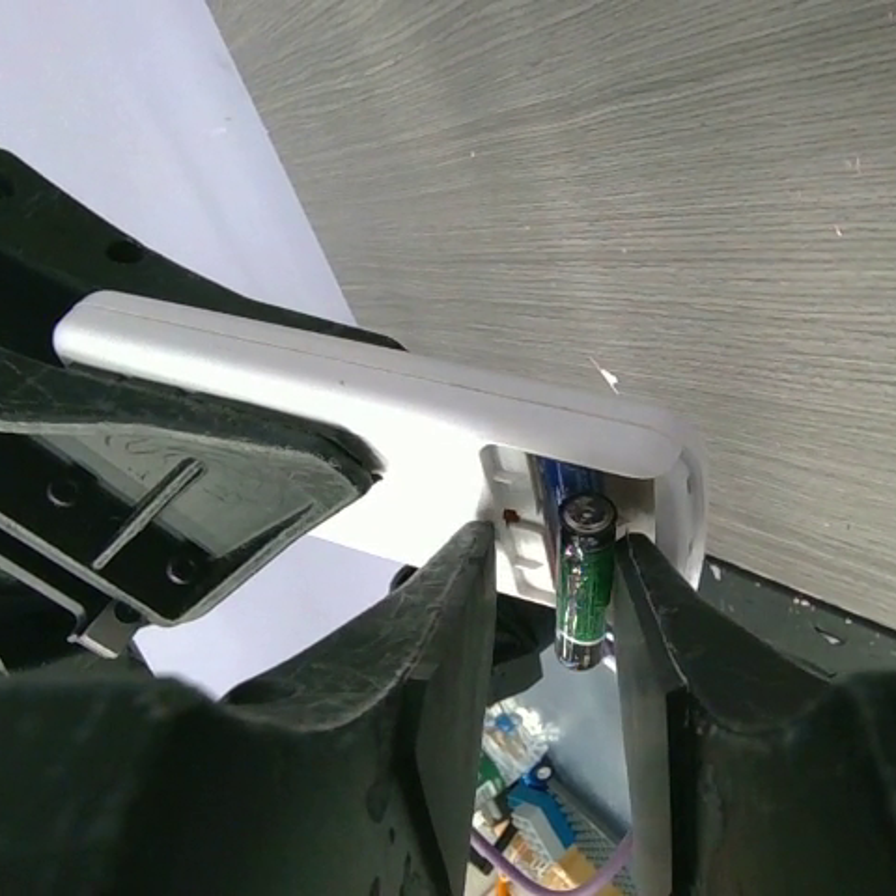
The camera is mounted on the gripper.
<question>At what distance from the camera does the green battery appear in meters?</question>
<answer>about 0.14 m</answer>
